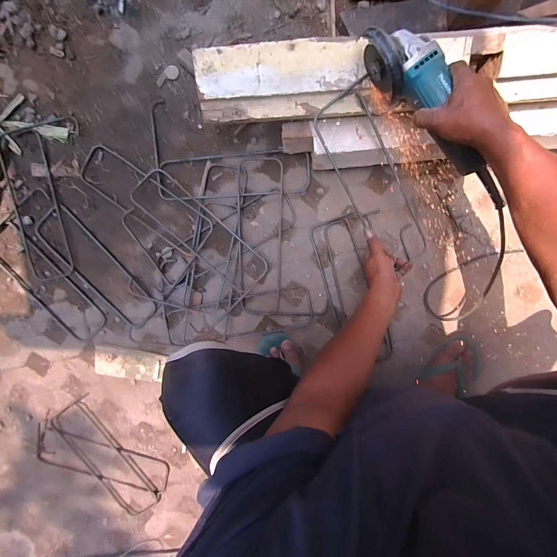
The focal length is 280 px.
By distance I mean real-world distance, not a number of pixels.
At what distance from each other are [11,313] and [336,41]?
941mm

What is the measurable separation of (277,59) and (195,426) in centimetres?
57.7

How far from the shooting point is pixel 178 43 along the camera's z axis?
2.048 feet

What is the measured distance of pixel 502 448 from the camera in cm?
24.8

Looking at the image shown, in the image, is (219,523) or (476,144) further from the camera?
(476,144)

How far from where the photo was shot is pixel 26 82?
0.644 m

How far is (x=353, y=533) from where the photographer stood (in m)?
0.182

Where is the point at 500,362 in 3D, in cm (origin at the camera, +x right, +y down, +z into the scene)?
(50.6, 19.1, 64.9)

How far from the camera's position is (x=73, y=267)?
0.693 metres

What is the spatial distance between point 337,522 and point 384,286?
38.5 centimetres

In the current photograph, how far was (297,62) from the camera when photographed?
489mm

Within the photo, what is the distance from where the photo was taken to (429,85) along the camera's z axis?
42.7 centimetres

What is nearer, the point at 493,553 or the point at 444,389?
the point at 493,553

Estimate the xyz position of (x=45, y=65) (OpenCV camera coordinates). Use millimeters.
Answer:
(-516, -472, 631)

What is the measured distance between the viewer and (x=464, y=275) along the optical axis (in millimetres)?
659

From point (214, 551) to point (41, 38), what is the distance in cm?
95.8

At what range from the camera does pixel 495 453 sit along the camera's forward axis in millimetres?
242

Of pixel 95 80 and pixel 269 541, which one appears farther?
pixel 95 80

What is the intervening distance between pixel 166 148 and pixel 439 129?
554 millimetres

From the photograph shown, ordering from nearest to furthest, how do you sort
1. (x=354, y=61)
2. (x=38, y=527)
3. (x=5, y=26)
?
1. (x=354, y=61)
2. (x=5, y=26)
3. (x=38, y=527)

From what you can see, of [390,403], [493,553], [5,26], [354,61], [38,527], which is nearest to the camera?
[493,553]

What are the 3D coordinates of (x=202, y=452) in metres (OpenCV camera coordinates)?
(-0.086, 0.199, 0.325)

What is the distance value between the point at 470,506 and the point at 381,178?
0.596m
